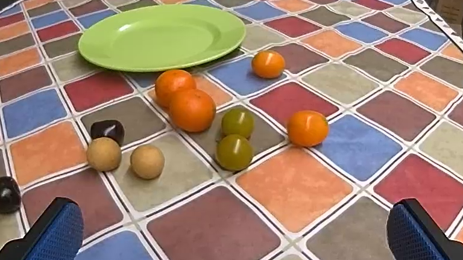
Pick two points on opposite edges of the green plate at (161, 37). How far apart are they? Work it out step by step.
Actual span: about 21.7 cm
Edge pixels: (78, 49), (243, 26)
Span in the image = sqrt((243 - 78)^2 + (49 - 26)^2) = 167 px
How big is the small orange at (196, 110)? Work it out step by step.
Actual span: about 3.9 cm
Edge pixels: (169, 110), (215, 110)
Span in the image = 215 - 169 = 46 px
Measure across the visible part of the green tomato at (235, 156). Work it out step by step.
Actual span: about 2.8 cm
Edge pixels: (235, 134), (235, 171)
Span in the image = 171 - 134 = 37 px
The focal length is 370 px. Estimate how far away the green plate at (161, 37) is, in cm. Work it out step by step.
Depth = focal length * actual span / span in the image = 370 * 21.7 / 167 = 48.1 cm
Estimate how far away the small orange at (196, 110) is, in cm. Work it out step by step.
Depth = focal length * actual span / span in the image = 370 * 3.9 / 46 = 31.4 cm
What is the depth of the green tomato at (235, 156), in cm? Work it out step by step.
Depth = focal length * actual span / span in the image = 370 * 2.8 / 37 = 28.0 cm
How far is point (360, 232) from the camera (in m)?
0.23
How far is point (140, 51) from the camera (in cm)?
46.1
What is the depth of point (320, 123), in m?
0.30
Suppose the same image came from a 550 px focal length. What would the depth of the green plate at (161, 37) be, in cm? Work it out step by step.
Depth = focal length * actual span / span in the image = 550 * 21.7 / 167 = 71.5 cm
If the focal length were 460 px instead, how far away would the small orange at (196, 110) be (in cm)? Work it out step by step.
Depth = focal length * actual span / span in the image = 460 * 3.9 / 46 = 39.0 cm
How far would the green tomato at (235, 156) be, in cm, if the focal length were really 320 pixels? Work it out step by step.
Depth = focal length * actual span / span in the image = 320 * 2.8 / 37 = 24.2 cm
